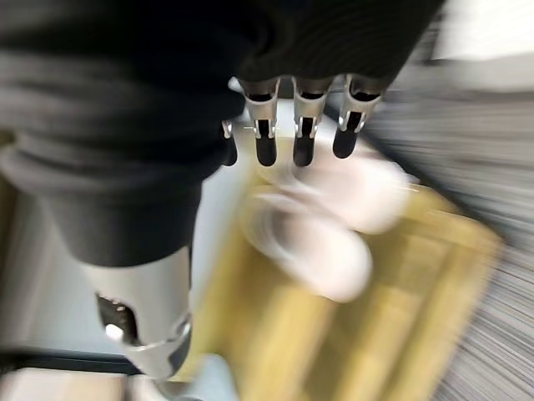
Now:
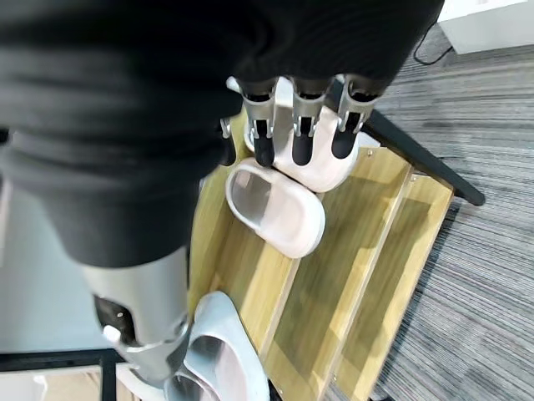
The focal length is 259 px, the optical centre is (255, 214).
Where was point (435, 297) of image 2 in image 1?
[482, 358]
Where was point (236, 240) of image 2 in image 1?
[271, 270]
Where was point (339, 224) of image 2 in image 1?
[380, 266]
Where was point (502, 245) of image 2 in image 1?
out of view
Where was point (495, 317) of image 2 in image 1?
out of view
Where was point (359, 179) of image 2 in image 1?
[405, 221]
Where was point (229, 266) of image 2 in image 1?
[260, 297]
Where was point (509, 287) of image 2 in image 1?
out of view
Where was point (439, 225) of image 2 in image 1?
[491, 278]
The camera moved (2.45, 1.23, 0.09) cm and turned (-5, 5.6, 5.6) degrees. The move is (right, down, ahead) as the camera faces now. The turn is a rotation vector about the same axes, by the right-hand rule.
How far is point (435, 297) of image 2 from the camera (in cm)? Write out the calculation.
Same point in image 1: (482, 358)
Lens distortion: small
With the camera's turn undone = (482, 358) rotated by (5, -5.6, -5.6) degrees = (444, 302)
Parallax in x = 444 - 435 = 9 px, too small to triangulate
Depth: about 58.5 cm
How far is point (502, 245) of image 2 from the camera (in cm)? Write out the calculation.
Same point in image 1: out of view, so can't triangulate
Depth: about 51.3 cm
